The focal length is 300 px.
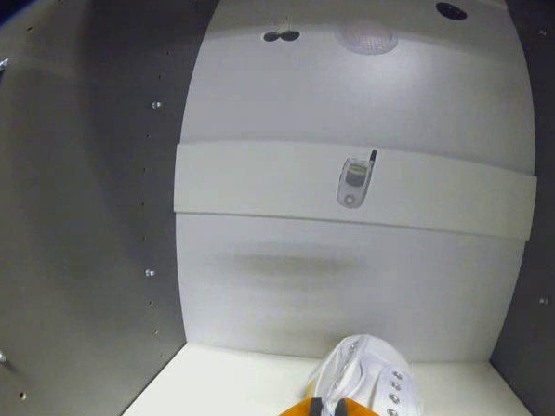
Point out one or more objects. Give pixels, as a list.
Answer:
- round light (366,36)
- white band (248,178)
- white lace-up shoe (370,378)

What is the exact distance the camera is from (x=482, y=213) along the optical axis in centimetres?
23.1

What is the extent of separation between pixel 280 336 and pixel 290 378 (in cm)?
5.2

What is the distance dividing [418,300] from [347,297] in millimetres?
69

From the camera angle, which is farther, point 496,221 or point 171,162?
point 171,162

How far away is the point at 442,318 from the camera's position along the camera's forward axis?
0.24 metres

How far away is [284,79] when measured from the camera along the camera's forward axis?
0.27 m

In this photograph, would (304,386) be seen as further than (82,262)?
Yes

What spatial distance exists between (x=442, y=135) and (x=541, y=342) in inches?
9.01

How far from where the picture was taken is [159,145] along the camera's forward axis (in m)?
0.26

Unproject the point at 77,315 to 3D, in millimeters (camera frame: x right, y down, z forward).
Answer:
(-134, 68, 155)

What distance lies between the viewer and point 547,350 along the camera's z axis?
0.15m

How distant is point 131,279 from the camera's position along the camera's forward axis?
221 millimetres

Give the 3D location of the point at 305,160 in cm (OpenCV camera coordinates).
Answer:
(2.3, -4.8, 26.2)

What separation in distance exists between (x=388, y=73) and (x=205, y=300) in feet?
1.01

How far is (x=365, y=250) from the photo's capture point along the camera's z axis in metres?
0.26

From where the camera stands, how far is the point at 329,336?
268mm
